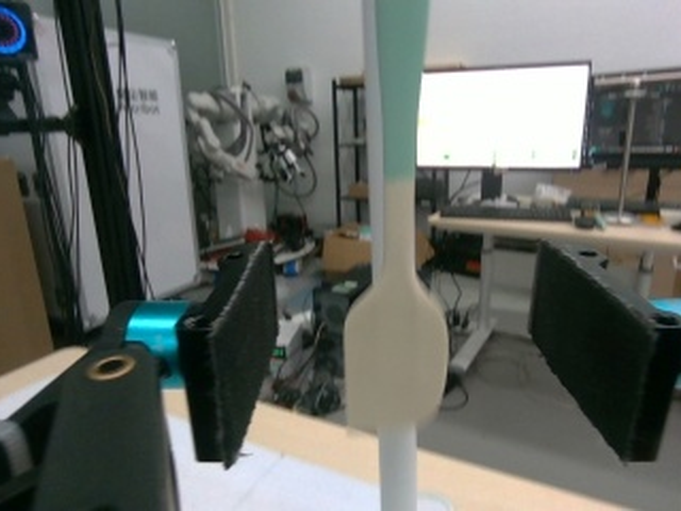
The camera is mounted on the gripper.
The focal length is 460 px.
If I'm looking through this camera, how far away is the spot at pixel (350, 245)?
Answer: about 2.52m
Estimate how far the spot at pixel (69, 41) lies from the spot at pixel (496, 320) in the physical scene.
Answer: about 1.96m
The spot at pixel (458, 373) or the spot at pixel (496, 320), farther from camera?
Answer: the spot at pixel (496, 320)
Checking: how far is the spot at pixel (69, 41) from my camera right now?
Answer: about 1.23m
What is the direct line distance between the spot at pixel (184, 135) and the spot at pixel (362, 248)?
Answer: about 1.07m
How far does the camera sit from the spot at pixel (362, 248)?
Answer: about 2.48m
